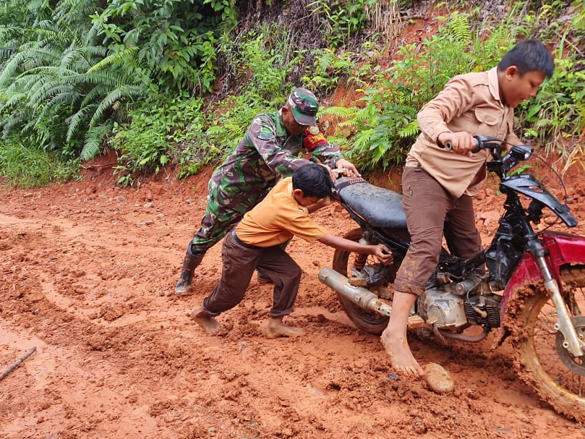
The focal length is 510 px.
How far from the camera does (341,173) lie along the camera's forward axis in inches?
149

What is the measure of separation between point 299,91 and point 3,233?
5.08m

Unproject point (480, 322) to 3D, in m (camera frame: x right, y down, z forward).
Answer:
(1.14, 0.62, 2.97)

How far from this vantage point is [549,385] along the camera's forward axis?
2662 millimetres

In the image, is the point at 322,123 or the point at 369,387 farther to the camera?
the point at 322,123

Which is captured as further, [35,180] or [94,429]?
[35,180]

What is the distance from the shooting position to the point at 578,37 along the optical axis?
5.68 metres

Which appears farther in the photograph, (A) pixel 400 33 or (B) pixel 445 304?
(A) pixel 400 33

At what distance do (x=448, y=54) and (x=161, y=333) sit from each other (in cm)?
440

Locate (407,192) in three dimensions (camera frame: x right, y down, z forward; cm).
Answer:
(71, -17, 306)

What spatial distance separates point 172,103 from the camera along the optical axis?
32.0 ft

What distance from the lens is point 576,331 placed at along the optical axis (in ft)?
8.43

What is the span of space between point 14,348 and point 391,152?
4.31m

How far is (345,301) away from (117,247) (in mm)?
3502

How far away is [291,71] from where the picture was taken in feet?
28.3

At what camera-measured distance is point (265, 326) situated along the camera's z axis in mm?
3995

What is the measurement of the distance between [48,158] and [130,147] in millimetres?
2799

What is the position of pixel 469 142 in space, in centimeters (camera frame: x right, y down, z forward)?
(90, -39, 250)

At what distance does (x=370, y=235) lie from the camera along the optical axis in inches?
136

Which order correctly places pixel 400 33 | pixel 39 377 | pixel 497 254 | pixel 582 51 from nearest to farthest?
1. pixel 497 254
2. pixel 39 377
3. pixel 582 51
4. pixel 400 33

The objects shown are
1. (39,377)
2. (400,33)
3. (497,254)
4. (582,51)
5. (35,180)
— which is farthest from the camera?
(35,180)

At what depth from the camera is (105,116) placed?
10753 mm

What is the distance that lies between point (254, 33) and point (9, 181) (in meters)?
6.08
